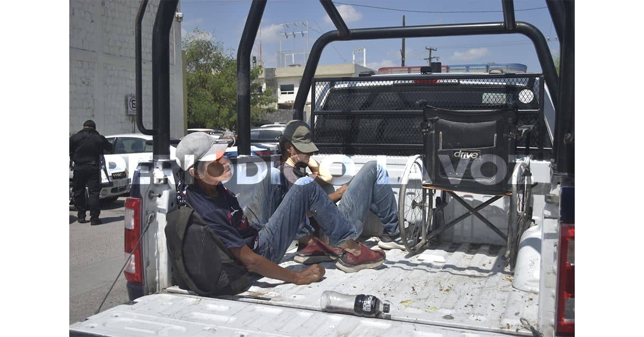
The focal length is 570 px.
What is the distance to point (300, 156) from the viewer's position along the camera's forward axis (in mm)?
4219

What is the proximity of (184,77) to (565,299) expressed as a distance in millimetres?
22829

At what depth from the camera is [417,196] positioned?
184 inches

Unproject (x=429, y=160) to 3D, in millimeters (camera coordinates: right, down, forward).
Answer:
(797, -62, 4211)

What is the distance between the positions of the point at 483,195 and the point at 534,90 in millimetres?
970

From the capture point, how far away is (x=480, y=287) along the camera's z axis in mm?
3391

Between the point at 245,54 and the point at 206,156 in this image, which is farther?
the point at 245,54

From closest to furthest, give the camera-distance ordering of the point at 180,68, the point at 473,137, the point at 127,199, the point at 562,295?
the point at 562,295 < the point at 127,199 < the point at 473,137 < the point at 180,68

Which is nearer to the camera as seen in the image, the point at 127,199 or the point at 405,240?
the point at 127,199

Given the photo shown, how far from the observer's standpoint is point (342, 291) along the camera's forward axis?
3352 millimetres

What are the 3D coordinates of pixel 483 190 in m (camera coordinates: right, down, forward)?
(1.14, 0.15, 3.99)

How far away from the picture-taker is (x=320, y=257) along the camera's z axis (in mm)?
4059

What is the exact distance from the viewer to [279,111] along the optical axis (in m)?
44.7

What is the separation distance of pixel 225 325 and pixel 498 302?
4.78 ft

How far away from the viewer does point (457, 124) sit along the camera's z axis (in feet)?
13.3

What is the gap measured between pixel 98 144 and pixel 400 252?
303 inches

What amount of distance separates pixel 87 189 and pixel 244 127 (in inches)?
294

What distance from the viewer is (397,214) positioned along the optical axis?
4.64m

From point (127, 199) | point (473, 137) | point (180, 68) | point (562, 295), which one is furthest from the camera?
point (180, 68)

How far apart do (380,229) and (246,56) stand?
184 centimetres

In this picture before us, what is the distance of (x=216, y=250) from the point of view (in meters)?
3.07

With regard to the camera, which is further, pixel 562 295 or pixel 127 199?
pixel 127 199

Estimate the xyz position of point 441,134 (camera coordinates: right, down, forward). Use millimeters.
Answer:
(871, -248, 4109)
